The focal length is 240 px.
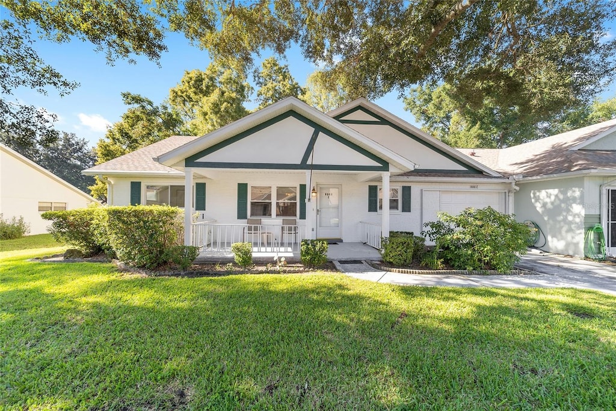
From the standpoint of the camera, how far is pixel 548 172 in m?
9.57

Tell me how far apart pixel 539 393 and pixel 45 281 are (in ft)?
28.8

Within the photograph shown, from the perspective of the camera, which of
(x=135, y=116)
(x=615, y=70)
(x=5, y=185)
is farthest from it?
(x=135, y=116)

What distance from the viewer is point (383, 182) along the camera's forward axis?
24.9 feet

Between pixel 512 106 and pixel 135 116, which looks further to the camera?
pixel 135 116

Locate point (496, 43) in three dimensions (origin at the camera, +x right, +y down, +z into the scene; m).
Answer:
(7.36, -6.31, 9.37)

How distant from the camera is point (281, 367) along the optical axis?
271cm

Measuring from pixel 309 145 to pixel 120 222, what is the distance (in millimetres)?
5465

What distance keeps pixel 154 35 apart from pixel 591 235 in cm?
1751

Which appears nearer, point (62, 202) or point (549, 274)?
point (549, 274)

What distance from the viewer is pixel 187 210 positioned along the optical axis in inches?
278

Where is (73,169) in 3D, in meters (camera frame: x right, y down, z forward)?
(-38.84, -5.92, 39.66)

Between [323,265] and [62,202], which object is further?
[62,202]

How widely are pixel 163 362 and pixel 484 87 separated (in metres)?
13.6

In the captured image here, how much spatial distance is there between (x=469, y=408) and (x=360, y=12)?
39.7 ft

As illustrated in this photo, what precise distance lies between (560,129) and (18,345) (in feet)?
122

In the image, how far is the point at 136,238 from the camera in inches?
244

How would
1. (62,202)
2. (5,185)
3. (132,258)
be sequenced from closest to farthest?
(132,258)
(5,185)
(62,202)

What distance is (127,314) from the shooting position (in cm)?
394

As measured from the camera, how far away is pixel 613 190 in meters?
8.41

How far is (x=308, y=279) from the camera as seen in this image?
5.79m

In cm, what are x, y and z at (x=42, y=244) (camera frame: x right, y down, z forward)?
(-1214, 177, 1096)

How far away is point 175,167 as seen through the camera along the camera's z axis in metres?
7.39
